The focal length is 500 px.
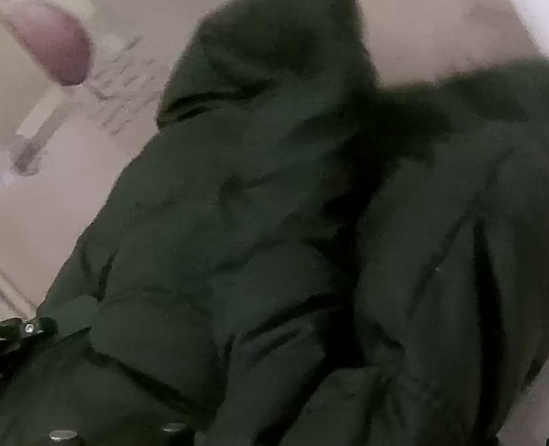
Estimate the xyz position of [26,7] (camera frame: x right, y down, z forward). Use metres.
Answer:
(-0.307, -0.272, 0.523)

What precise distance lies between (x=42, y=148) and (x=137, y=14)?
31.3cm

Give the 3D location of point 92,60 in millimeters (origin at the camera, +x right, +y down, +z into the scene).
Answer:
(-221, -200, 559)

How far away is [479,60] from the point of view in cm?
45.9

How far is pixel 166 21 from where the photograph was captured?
0.543m

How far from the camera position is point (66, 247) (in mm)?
837

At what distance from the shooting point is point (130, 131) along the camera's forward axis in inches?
23.98

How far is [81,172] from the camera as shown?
746 millimetres

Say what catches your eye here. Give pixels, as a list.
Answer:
- hood (279, 36)

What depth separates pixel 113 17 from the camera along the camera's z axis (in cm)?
54.3

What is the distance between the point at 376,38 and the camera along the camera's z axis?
47.2 centimetres

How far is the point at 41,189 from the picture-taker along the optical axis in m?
0.790

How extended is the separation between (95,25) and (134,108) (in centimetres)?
11.7

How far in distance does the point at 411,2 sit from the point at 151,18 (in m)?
0.292
